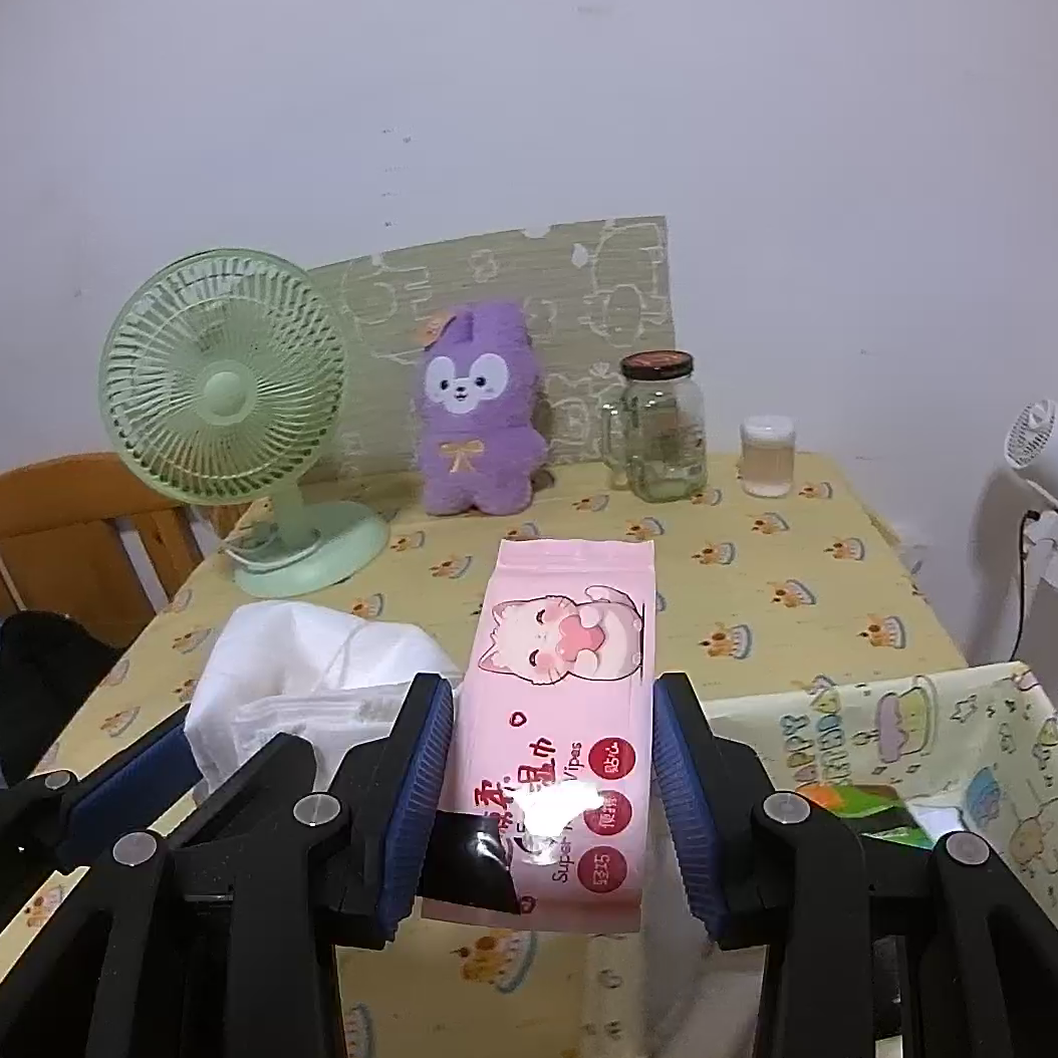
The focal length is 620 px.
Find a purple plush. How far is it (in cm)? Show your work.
Position in the image: (484, 449)
Edges: (420, 410), (532, 407)
Span in the image = √((532 - 420)² + (410 - 407)²) = 112 px
True span ≈ 11.7 cm
Depth = focal length · true span / span in the image = 620 · 11.7 / 112 = 64.8 cm
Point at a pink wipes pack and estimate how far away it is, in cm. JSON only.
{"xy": [551, 712], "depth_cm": 11.7}
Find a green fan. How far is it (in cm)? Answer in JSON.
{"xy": [222, 376], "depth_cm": 41.2}
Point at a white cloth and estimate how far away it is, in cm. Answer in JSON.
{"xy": [322, 676], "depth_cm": 15.4}
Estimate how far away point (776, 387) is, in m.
0.668
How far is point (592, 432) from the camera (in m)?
0.714
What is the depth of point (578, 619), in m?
0.132
